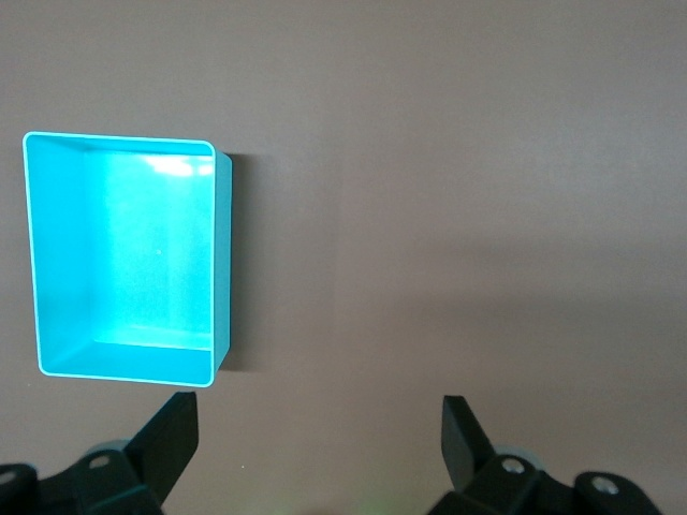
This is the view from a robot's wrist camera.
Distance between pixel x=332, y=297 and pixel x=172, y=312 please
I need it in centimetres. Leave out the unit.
25.2

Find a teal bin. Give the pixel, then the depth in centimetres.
x=122, y=256, 63.5 centimeters

